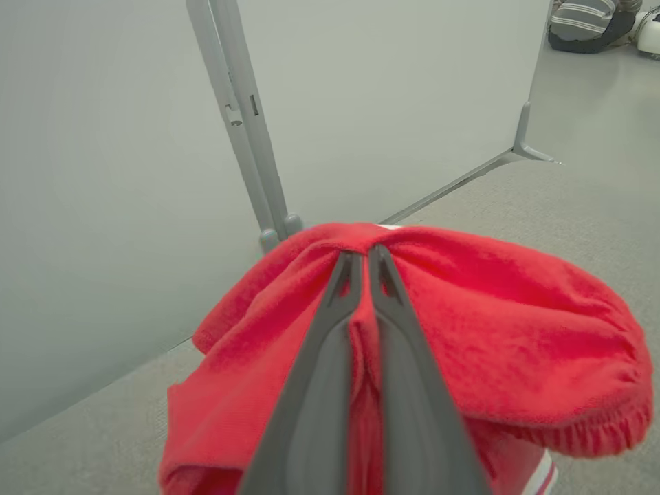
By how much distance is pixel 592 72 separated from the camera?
79.16 inches

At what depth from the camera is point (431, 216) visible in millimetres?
482

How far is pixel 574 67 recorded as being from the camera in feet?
6.847

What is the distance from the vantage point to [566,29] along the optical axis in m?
2.123

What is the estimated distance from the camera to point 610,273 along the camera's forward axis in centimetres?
36.8

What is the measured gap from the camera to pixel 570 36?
7.025ft

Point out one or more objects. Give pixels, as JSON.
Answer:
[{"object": "garment", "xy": [498, 343]}]

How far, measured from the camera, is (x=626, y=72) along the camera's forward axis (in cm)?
195.6

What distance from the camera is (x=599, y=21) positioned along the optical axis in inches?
79.28
